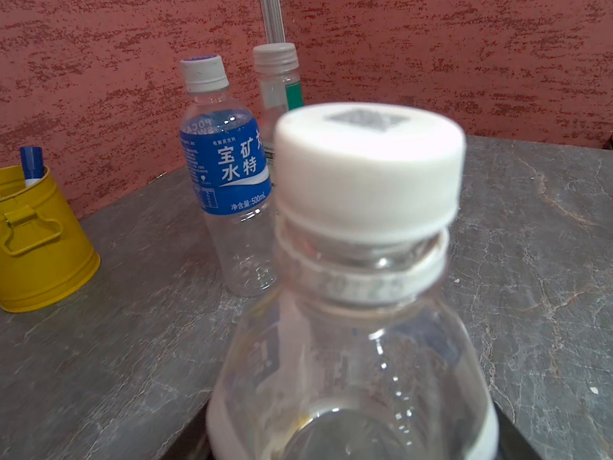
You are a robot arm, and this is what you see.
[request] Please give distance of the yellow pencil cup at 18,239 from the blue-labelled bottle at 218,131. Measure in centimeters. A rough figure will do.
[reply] 23 centimeters
